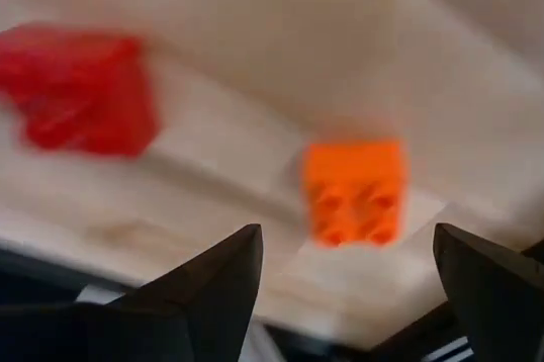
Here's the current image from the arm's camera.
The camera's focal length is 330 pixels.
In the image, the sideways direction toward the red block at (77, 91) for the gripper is left.
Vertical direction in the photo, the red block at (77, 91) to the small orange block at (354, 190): down.
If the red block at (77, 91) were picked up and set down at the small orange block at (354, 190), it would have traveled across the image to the right.
